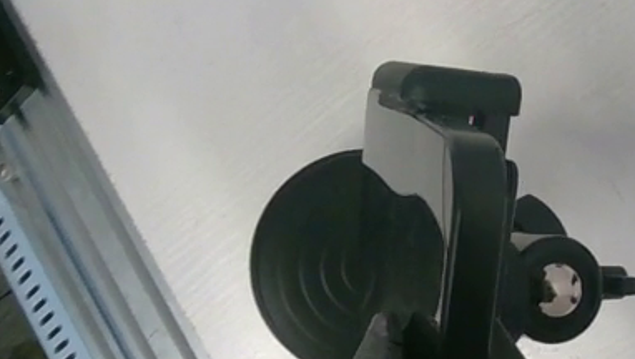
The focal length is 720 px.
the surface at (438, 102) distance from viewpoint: 0.159 metres.
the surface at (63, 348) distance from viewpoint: 0.532 metres.
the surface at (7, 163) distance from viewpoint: 0.549 metres.
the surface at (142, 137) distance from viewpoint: 0.481 metres.
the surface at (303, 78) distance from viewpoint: 0.416 metres.
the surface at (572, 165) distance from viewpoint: 0.336 metres.
